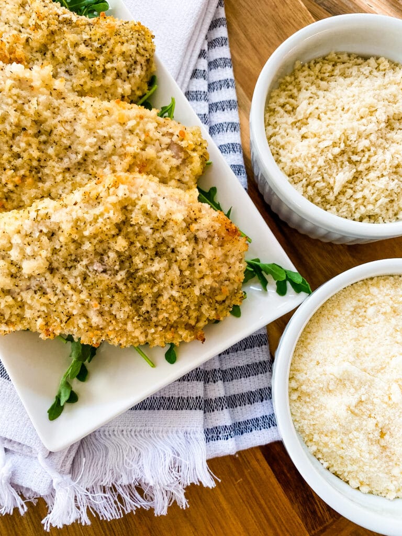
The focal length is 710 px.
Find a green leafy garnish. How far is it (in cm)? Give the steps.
Position in the image: (70, 375)
Endpoints: (53, 420), (82, 344)
Size in pixels = sqrt((82 - 53)^2 + (420 - 344)^2) = 81 px
True size: about 3.7 cm
Distance = focal length * true size / size in pixels = 710 * 3.7 / 81 = 32.4 cm
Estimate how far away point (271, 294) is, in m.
0.33
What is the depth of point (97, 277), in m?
0.31
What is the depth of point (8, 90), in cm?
30.6
